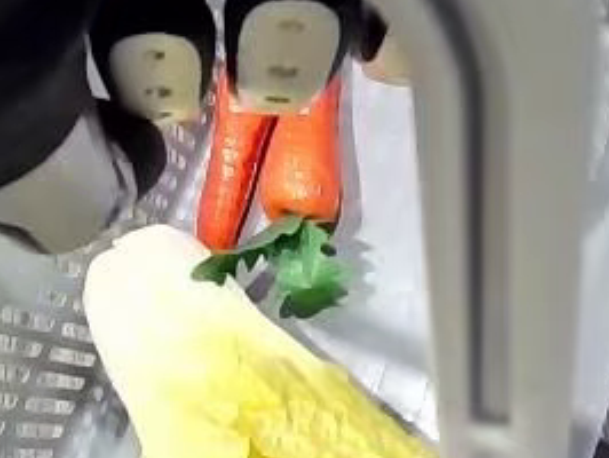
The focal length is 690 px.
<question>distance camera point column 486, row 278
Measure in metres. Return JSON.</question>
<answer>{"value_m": 0.083}</answer>
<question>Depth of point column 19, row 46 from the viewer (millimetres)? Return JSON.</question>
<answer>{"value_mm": 61}</answer>
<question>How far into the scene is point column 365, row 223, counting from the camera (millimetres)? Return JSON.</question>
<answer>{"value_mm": 412}</answer>
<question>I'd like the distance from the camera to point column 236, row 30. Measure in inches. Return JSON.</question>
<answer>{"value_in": 3.7}</answer>
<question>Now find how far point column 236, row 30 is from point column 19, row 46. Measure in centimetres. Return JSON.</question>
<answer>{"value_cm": 4.0}</answer>
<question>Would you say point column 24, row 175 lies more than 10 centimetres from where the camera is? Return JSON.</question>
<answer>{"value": false}</answer>
